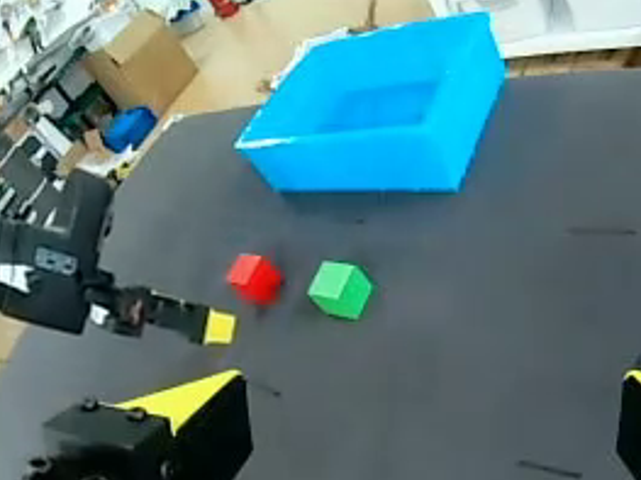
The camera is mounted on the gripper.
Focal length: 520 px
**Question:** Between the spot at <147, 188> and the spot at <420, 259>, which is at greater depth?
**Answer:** spot at <147, 188>

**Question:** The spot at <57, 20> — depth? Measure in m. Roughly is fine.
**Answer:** 4.22

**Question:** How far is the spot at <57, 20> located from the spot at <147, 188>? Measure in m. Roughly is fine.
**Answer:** 4.64

